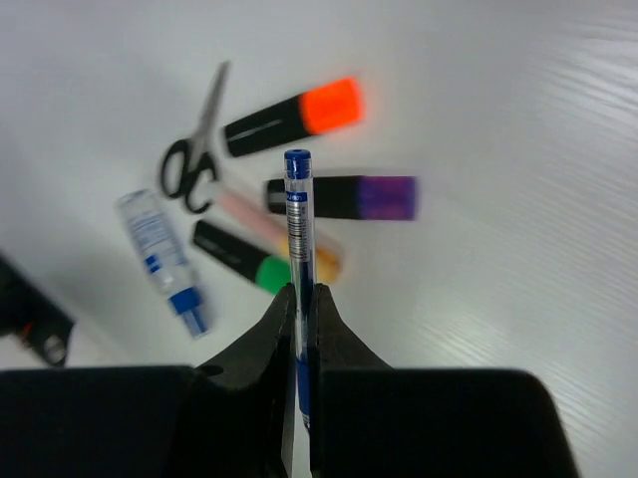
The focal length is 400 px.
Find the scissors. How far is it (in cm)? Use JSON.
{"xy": [193, 148], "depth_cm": 30.8}
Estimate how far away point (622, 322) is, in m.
0.200
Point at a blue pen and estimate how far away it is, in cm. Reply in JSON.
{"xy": [297, 178], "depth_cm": 12.1}
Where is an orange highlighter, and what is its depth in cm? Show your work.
Position in the image: (331, 107)
Edge pixels: (286, 100), (300, 138)
Apparent size = sqrt((300 - 286)^2 + (138 - 100)^2) = 40 px
True size: about 2.5 cm
Depth = focal length * true size / apparent size = 400 * 2.5 / 40 = 25.0 cm
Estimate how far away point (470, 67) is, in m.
0.211
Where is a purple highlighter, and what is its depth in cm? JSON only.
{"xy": [369, 198], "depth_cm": 23.5}
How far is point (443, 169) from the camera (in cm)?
22.8
